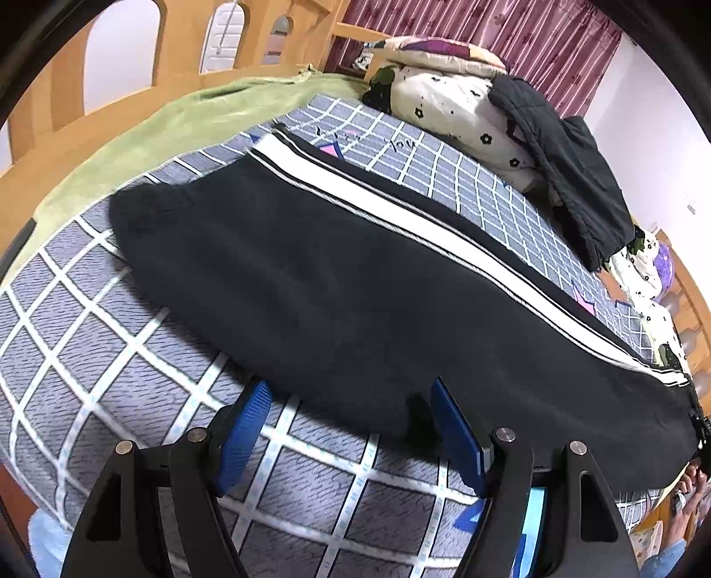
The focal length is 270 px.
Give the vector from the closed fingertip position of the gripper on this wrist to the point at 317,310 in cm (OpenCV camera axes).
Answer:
(-1.7, -3.4, 1.2)

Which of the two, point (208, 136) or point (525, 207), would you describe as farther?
point (525, 207)

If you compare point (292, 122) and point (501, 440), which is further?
point (292, 122)

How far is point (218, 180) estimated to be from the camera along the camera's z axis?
0.568 feet

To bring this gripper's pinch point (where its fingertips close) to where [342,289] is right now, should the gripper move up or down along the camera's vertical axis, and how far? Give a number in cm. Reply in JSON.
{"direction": "up", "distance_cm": 4.6}

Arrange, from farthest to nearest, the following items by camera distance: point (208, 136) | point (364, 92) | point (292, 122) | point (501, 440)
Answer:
point (364, 92), point (292, 122), point (208, 136), point (501, 440)

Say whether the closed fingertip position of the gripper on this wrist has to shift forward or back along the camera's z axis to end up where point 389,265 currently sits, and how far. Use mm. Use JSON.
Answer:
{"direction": "forward", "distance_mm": 54}

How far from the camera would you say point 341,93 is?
2.009 ft

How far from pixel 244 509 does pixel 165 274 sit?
0.397 ft

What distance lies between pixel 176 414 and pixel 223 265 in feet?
0.27

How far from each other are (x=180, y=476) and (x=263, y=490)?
0.05 meters

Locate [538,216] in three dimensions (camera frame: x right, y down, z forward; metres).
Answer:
(0.403, -0.198, 0.464)

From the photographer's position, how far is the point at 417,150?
1.376 ft

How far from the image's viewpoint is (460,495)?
0.373ft

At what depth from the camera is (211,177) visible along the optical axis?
0.17 metres

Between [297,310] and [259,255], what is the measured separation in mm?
43

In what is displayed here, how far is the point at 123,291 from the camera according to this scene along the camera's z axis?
4.56 inches

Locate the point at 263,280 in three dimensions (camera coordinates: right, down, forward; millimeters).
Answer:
(-47, -15, 140)

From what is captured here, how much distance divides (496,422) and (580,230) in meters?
0.54

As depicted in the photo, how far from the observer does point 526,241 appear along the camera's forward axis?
14.29 inches

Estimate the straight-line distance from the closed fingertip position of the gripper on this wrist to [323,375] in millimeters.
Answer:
15

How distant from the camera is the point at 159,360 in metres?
0.11

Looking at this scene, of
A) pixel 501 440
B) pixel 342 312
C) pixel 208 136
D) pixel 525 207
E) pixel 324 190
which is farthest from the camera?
pixel 525 207

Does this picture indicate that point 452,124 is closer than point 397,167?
No

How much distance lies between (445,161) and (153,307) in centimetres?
49.6

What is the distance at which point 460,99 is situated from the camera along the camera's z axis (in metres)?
0.44

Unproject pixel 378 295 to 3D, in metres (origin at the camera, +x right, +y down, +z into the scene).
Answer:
(0.016, -0.008, 0.165)
